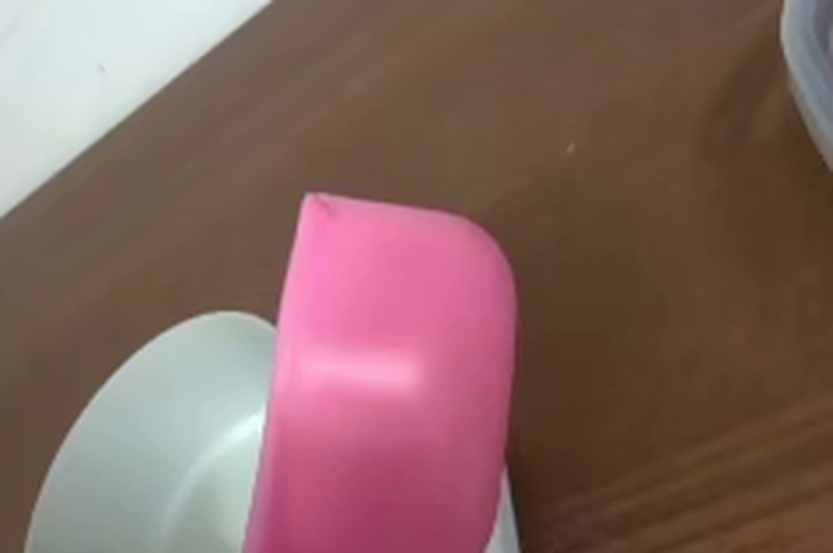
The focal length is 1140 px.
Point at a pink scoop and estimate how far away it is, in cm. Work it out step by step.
Position in the image: (393, 355)
Opposite edges: (269, 402), (501, 438)
Size in pixels = √((501 - 269)² + (438 - 402)²) = 235 px
True size ≈ 2.2 cm
Distance from the camera = focal length × true size / size in pixels = 1140 × 2.2 / 235 = 10.7 cm
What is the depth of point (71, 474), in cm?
38.2
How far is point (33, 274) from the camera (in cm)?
68.8
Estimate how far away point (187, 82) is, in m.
0.680
